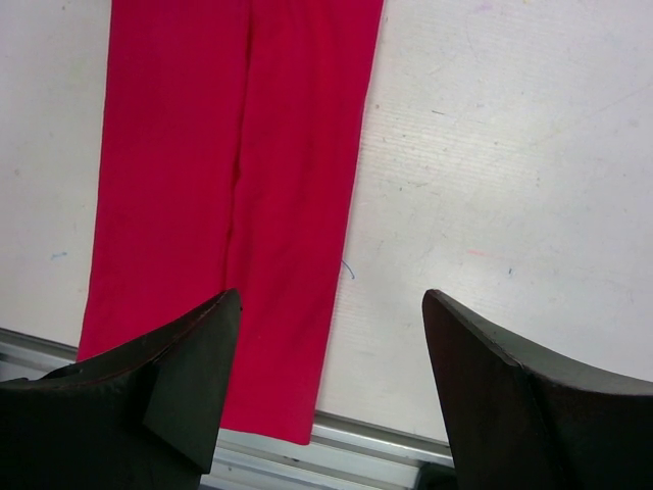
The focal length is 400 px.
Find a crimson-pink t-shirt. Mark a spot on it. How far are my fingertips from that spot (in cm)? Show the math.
Where the fingertips would meet: pixel (330, 299), depth ≈ 14.9 cm
Crimson-pink t-shirt: pixel (205, 153), depth ≈ 32.9 cm
Forward = object depth - fingertip depth = 32.9 - 14.9 = 18.0 cm
Right of the fingertips ≈ -10.5 cm
Down from the fingertips ≈ -9.8 cm
Distance = sqrt(forward^2 + right^2 + down^2) = sqrt(18.0^2 + (-10.5)^2 + (-9.8)^2) = 23.0 cm
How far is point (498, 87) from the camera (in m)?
0.309
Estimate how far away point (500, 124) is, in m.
0.312
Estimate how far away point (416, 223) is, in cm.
32.9
